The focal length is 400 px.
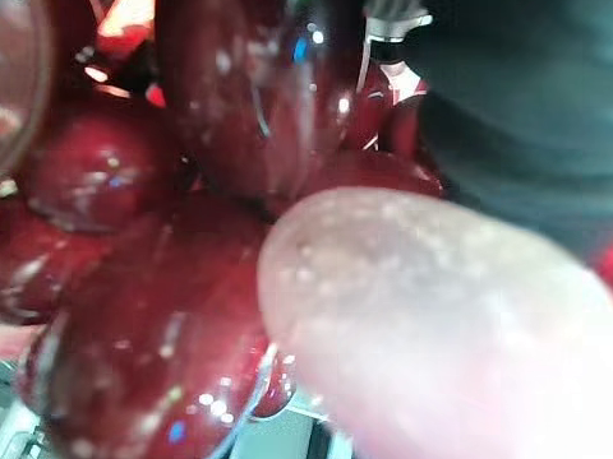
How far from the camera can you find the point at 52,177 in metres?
0.06

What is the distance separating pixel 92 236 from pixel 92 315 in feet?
0.04

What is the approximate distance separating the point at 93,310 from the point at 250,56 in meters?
0.04

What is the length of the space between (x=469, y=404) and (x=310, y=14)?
0.05 m

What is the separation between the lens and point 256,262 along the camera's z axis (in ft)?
0.21

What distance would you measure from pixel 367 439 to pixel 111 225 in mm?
50

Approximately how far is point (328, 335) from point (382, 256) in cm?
1.4

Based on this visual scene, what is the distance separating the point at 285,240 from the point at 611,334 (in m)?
0.05

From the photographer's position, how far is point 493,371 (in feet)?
0.16

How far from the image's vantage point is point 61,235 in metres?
0.06

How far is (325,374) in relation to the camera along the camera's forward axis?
0.06m

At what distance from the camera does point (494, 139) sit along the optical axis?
0.06 metres

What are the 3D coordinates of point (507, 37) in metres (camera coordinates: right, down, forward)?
(0.023, -0.022, 0.044)

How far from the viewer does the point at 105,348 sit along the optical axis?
56mm

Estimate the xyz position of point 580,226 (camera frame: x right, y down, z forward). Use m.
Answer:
(0.042, 0.000, 0.057)

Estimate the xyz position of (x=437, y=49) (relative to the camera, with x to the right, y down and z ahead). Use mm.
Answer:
(17, -23, 51)

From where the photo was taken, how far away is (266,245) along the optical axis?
64 mm

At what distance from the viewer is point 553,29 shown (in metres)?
0.04
